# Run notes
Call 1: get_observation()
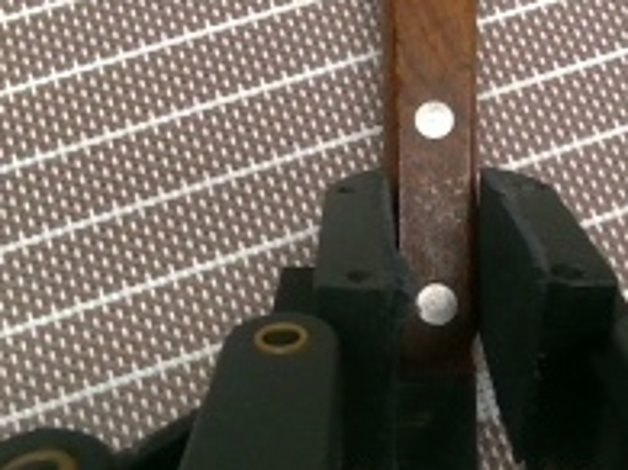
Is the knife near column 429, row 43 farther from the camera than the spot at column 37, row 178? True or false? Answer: False.
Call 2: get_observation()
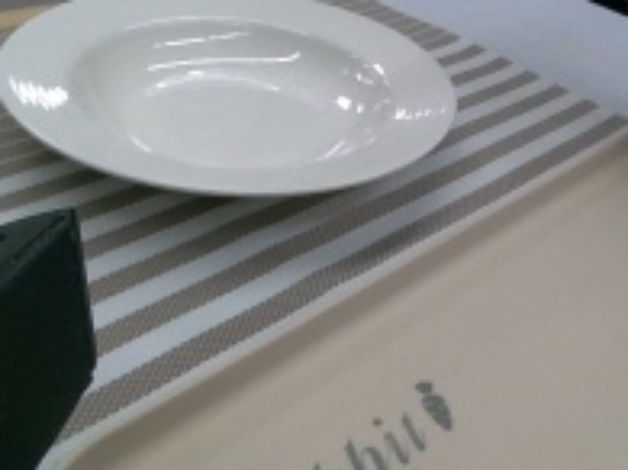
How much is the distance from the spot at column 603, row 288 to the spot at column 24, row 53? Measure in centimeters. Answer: 27.8 centimeters.
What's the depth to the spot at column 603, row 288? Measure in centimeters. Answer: 28.8 centimeters.
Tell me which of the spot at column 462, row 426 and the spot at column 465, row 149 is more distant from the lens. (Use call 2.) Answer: The spot at column 465, row 149.
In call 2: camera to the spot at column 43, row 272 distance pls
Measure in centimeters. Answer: 8.2 centimeters.
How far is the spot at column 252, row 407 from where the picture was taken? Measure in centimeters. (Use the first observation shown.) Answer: 6.3 centimeters.
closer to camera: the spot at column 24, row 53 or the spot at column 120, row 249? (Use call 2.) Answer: The spot at column 120, row 249.
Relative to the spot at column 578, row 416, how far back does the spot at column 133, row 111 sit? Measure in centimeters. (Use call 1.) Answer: 4.1 centimeters.
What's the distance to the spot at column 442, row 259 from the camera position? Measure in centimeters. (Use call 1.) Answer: 9.3 centimeters.
